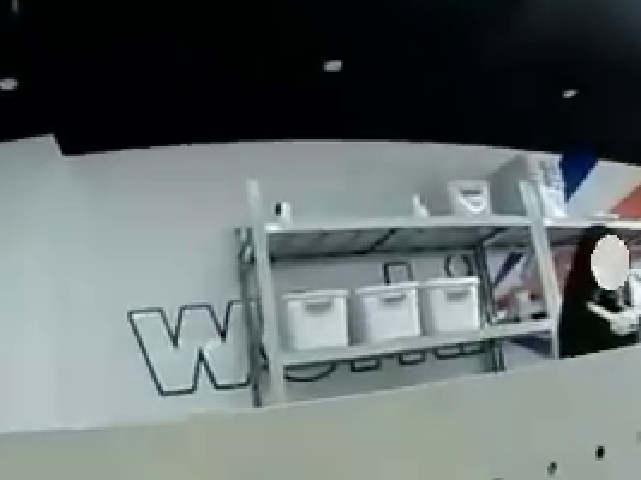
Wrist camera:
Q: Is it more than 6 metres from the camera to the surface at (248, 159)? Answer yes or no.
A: No.
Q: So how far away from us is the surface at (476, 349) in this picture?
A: Around 2.75 metres.
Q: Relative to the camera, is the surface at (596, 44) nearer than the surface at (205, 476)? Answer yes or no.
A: No.
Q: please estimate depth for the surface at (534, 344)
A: Its depth is about 2.79 metres.
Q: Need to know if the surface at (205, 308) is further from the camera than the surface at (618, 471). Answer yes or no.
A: Yes.
